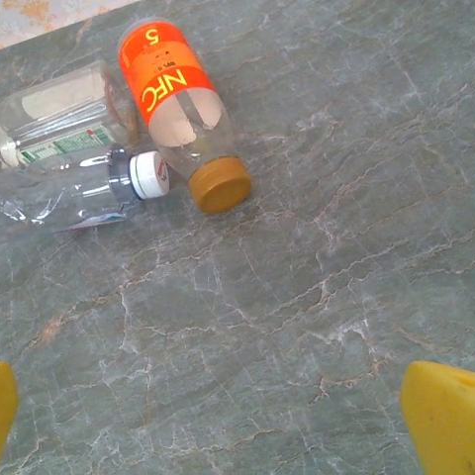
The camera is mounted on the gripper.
Query: If things can only be pushed rightward in the camera's view, which of the orange-labelled bottle at (172,99) or the green-labelled bottle at (49,129) should be pushed to widen the gap between them?
Result: the orange-labelled bottle
Query: In a horizontally flipped copy of this image, which side of the green-labelled bottle at (49,129) would the orange-labelled bottle at (172,99) be on, right or left?
Result: left
